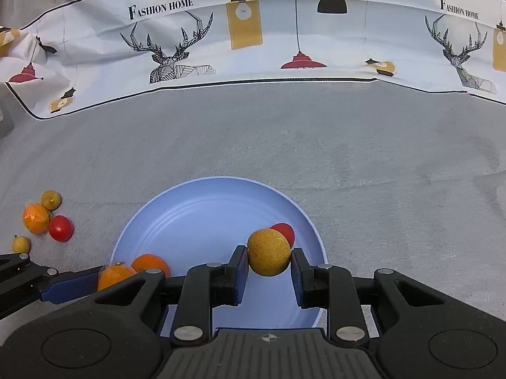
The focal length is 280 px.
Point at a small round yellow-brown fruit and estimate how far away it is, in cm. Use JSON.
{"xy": [269, 251], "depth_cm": 13.2}
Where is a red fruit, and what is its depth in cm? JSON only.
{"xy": [61, 228], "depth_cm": 25.1}
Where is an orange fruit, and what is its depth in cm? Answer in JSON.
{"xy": [144, 261], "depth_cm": 21.9}
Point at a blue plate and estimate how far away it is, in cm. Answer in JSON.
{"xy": [195, 222], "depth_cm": 27.4}
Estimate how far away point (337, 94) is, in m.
0.395
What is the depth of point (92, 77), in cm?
46.3
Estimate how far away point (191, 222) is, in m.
0.273
